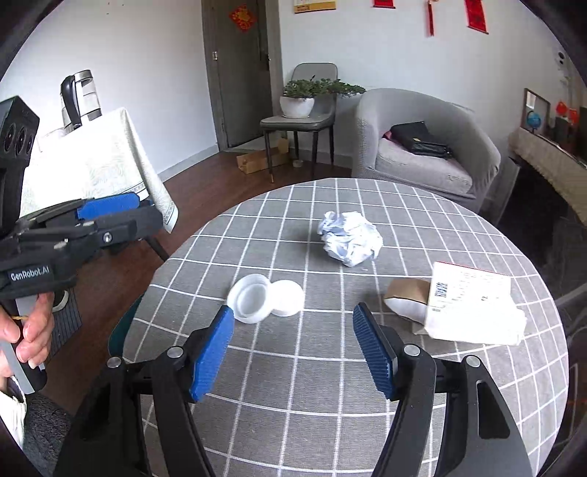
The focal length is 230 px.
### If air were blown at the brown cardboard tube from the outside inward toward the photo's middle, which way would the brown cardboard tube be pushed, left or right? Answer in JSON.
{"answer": "left"}

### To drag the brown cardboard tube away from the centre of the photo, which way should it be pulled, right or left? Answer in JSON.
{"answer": "right"}

